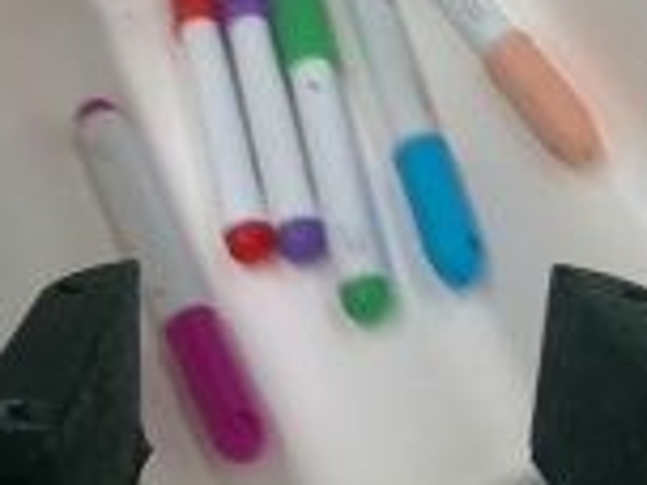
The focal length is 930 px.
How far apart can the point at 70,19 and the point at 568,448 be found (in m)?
0.275

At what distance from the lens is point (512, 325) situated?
0.890ft

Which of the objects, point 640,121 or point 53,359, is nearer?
point 53,359

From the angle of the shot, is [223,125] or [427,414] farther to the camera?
[223,125]

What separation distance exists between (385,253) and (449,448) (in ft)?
0.199

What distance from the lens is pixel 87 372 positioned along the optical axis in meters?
0.080

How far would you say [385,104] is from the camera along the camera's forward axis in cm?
29.0

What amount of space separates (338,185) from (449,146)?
41mm

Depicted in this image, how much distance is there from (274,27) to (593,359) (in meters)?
0.240

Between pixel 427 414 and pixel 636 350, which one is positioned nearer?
pixel 636 350

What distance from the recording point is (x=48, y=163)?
0.881 ft

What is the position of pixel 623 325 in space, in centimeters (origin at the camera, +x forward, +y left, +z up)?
(8.8, -2.8, -0.8)

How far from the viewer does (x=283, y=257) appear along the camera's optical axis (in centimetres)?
28.0

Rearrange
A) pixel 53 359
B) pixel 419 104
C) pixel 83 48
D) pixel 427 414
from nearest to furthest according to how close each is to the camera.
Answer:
1. pixel 53 359
2. pixel 427 414
3. pixel 419 104
4. pixel 83 48

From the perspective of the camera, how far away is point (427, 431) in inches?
10.28

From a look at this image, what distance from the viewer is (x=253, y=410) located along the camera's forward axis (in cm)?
25.8

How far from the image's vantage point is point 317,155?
0.937 feet

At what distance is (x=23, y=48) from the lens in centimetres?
29.9

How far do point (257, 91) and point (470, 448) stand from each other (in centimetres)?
12.8

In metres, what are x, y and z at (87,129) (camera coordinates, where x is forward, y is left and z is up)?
(0.290, 0.075, 0.036)

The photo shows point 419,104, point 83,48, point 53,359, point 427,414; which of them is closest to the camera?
point 53,359

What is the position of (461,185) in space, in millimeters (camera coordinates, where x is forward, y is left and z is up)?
(282, -41, 17)

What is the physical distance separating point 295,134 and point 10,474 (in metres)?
0.227
